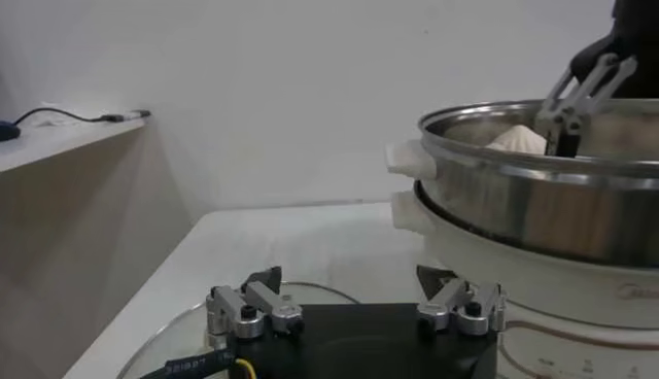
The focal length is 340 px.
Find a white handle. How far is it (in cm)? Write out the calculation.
Location: (410, 162)
Edges: (386, 159), (434, 159)
Size in the image = 434 - 386 = 48 px
True size ≈ 4.7 cm
Distance from the camera = focal length · true size / size in the image = 340 · 4.7 / 48 = 33.3 cm
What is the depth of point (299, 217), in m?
0.673
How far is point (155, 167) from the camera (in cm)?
70.6
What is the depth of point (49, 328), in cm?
86.9
